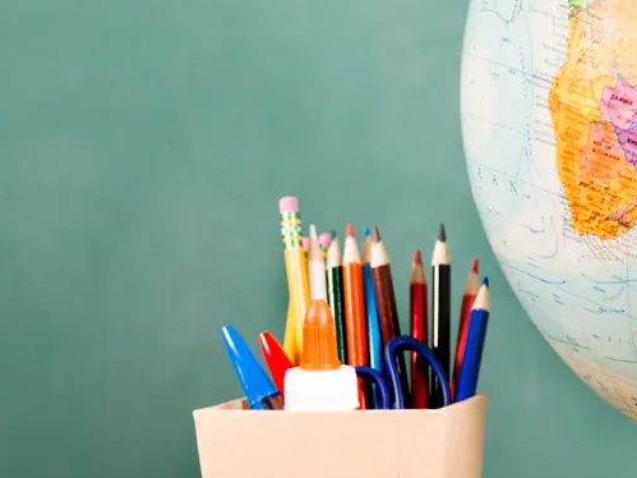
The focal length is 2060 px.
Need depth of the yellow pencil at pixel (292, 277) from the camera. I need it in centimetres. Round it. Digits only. 85
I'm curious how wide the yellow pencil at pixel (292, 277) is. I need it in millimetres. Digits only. 8
